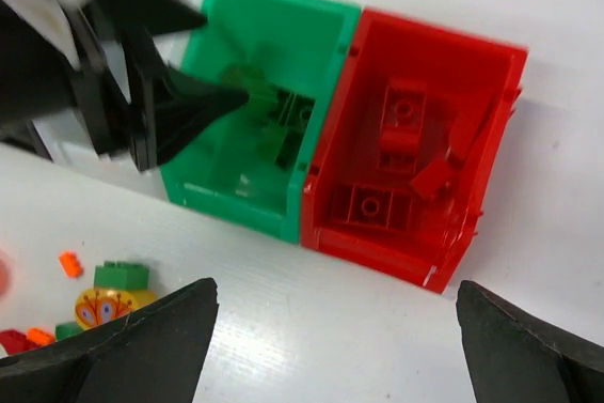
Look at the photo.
> Sweeping right in the camera image, does the gripper travel away from or toward the green square brick near (120, 276)?
away from
> If someone said the camera shows the green square brick near (120, 276) on the gripper's left, would you agree or disagree?
agree
> In the camera view, which side of the small orange brick near (72, 266), left or right, faces away from the gripper?
left
